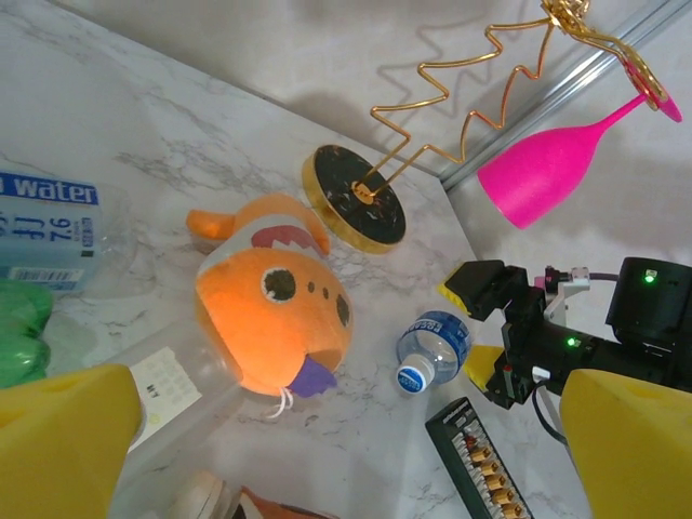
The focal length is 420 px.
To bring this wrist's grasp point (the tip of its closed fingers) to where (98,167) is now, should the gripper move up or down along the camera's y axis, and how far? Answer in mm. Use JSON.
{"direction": "up", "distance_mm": 100}

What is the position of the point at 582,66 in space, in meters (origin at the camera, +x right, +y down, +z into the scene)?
(0.367, -0.295, 0.646)

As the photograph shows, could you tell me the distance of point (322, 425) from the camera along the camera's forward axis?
333 mm

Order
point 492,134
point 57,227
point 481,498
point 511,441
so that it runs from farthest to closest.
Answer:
point 492,134 → point 511,441 → point 481,498 → point 57,227

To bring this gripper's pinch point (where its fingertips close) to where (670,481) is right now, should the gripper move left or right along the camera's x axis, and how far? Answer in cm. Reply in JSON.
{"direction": "right", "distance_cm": 4.9}

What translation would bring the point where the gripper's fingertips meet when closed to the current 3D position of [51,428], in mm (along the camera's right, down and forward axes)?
(-50, -1, -25)

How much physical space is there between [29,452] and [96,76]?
0.40 meters

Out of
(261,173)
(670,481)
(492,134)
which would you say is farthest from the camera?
(492,134)

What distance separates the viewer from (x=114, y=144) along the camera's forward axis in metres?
0.34

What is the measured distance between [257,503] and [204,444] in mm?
54

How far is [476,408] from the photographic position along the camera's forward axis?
0.48m

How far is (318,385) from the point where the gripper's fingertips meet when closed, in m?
0.17

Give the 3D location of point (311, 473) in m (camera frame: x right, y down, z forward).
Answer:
(-0.024, 0.156, 0.305)

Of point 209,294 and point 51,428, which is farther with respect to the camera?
point 209,294

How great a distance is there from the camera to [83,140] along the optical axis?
12.86 inches

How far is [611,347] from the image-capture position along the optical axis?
336mm

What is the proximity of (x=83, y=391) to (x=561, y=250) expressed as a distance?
0.70 m

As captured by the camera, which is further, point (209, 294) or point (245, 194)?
point (245, 194)

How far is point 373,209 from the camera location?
52.6 centimetres

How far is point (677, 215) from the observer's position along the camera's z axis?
554 millimetres

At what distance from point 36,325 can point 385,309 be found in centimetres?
33.3

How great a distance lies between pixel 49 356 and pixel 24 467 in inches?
6.03

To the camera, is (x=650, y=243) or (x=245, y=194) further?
(x=650, y=243)

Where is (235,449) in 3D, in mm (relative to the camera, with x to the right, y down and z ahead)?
(-72, 127, 278)

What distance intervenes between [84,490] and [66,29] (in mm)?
435

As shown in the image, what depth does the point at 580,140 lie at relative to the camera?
0.41m

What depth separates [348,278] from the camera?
17.87 inches
